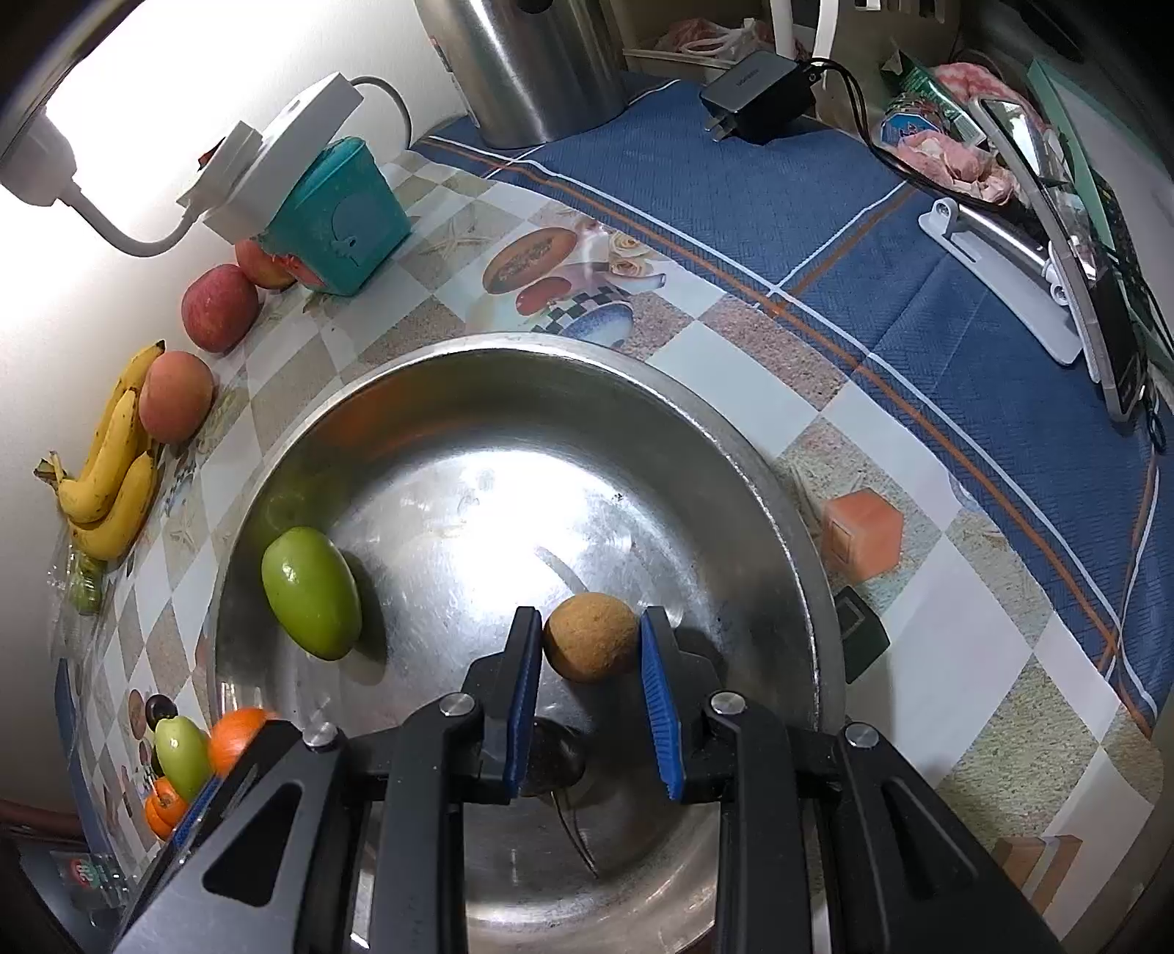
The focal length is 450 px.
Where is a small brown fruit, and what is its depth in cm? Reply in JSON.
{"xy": [593, 630], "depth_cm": 11.0}
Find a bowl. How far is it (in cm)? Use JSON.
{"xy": [486, 475], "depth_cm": 16.3}
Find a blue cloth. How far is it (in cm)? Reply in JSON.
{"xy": [923, 336], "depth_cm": 13.7}
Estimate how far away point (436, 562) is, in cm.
15.9
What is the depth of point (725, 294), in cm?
16.3
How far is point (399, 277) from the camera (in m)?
0.226
